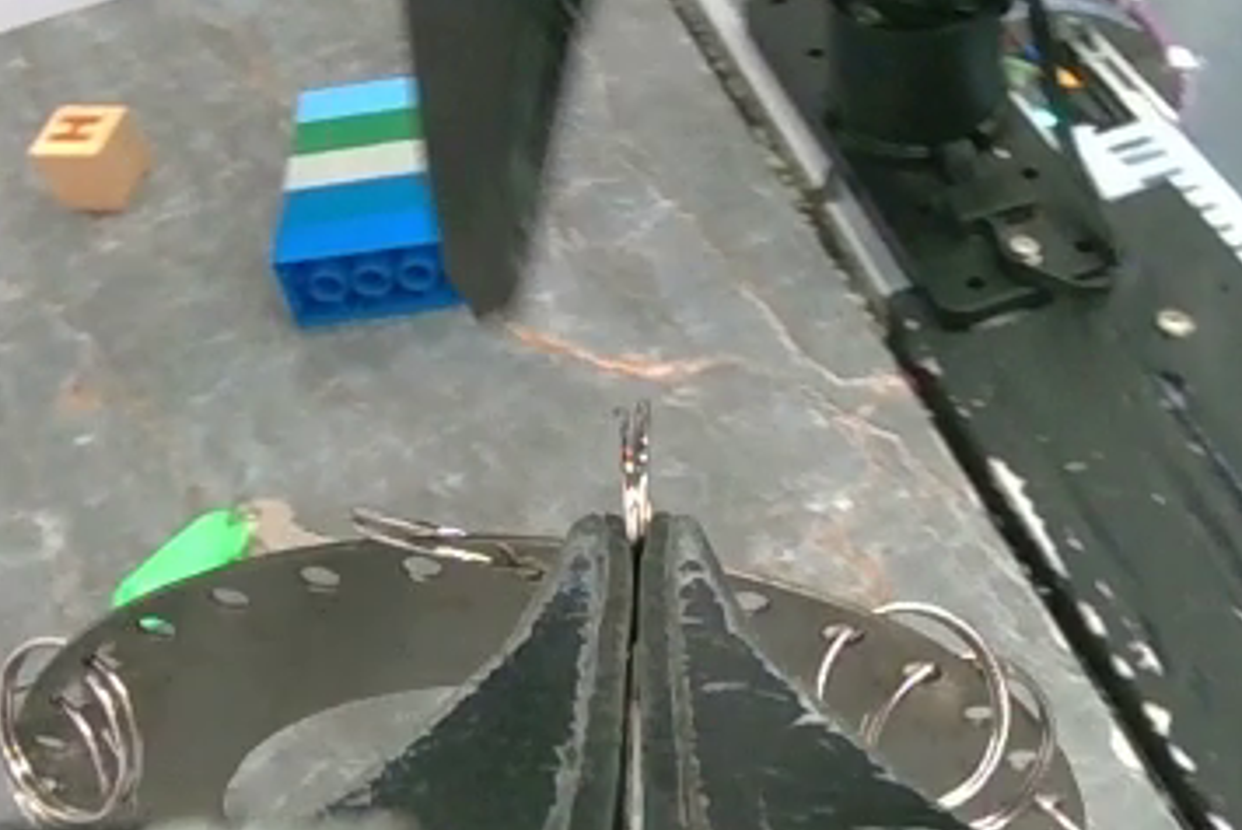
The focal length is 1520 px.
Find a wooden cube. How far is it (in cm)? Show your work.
Pixel: (92, 152)
Edge pixels: (33, 159), (148, 159)
Size in pixels = 148 − 33 = 115 px
True size ≈ 4.3 cm
Depth = focal length × true size / size in pixels = 1520 × 4.3 / 115 = 56.8 cm
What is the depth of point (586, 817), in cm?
8.0
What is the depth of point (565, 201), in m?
0.57
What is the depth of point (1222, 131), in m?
0.54
